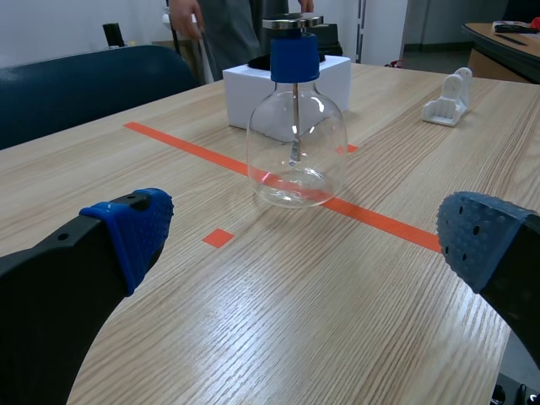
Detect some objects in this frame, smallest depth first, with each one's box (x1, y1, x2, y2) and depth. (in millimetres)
- black device: [0, 189, 173, 405]; 67 mm
- clear glass bottle: [247, 81, 348, 208]; 273 mm
- orange tape: [202, 229, 234, 248]; 278 mm
- orange tape: [124, 122, 440, 253]; 284 mm
- white box: [223, 56, 351, 129]; 432 mm
- white plastic bracket: [422, 68, 472, 127]; 441 mm
- dark blue chair: [0, 46, 197, 149]; 558 mm
- black device: [494, 24, 540, 34]; 1165 mm
- black device: [103, 23, 126, 47]; 1597 mm

